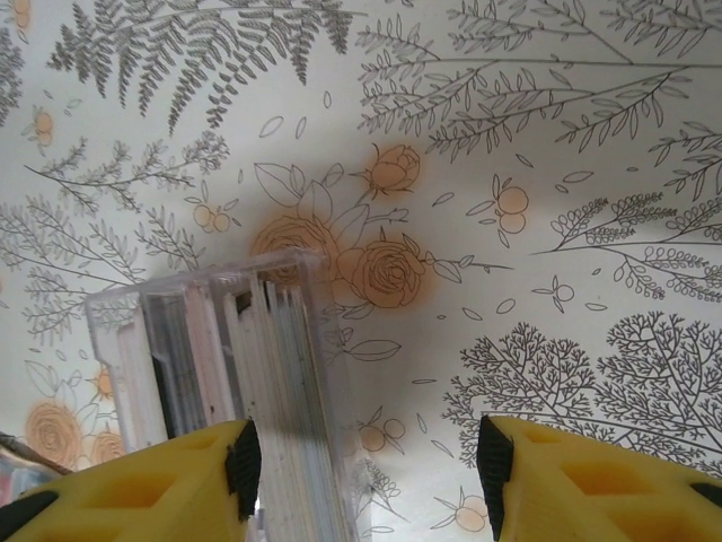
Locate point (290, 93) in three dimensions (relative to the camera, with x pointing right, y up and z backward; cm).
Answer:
(-3.0, 7.2, -17.8)

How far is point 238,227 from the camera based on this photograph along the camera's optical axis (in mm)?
190

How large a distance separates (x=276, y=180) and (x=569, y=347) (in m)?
0.129

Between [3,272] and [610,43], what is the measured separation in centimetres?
30.1

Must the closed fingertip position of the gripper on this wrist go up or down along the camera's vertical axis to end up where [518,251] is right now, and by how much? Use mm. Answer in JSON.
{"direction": "up", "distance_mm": 42}

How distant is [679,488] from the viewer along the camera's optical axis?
61 millimetres

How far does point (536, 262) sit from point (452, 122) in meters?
0.058

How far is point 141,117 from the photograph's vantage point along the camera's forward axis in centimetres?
20.1

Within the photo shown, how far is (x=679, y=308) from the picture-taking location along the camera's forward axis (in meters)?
0.142

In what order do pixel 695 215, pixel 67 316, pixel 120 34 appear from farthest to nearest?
pixel 67 316 > pixel 120 34 > pixel 695 215

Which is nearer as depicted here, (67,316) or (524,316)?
(524,316)

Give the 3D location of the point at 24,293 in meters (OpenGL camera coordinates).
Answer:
(-0.182, -0.012, -0.233)

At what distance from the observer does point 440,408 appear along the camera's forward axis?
0.169 metres

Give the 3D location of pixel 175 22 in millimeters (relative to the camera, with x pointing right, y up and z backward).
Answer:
(-83, 109, -192)

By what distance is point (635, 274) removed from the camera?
145mm

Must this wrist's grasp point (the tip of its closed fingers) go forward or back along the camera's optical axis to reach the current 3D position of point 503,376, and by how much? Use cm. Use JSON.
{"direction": "forward", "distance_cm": 6.7}

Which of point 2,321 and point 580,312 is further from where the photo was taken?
point 2,321

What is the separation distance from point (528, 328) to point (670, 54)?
3.88 inches

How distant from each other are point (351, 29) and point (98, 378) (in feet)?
0.665

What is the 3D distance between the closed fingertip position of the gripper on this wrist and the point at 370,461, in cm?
9.5

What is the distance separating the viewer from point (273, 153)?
0.598 feet

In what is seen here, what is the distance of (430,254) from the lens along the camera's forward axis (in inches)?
6.52

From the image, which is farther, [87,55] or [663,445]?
[87,55]

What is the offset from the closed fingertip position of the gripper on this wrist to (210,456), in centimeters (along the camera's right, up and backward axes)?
(-2.7, 0.5, 2.0)

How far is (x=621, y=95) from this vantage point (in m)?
0.143

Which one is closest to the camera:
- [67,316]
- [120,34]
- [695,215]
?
[695,215]

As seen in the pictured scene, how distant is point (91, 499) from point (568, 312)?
143mm
